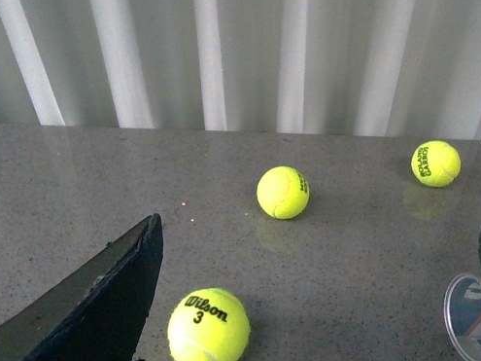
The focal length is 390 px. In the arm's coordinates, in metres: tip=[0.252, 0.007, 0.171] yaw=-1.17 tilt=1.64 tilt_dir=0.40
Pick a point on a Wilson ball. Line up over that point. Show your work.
Wilson ball: at (209, 331)
Going straight down, the gripper lands: below the picture
Gap right in the picture ≈ -0.061 m
Gap up in the picture ≈ 0.132 m
Picture right, in the arm's axes = (cos(yaw), sin(yaw)) = (cos(-1.17), sin(-1.17)) = (0.390, -0.921)
Picture up, in the arm's axes = (-sin(yaw), cos(yaw)) = (0.921, 0.390)
Move = gap right × picture right + gap up × picture up = -0.061 × (0.390, -0.921) + 0.132 × (0.921, 0.390) = (0.098, 0.108) m
Target = tip + move = (0.252, 0.007) + (0.098, 0.108) = (0.350, 0.115) m
Length of the move = √(0.098² + 0.108²) = 0.146 m
Lined up before moving (within 0.02 m)? 0.146 ≥ 0.02, so no
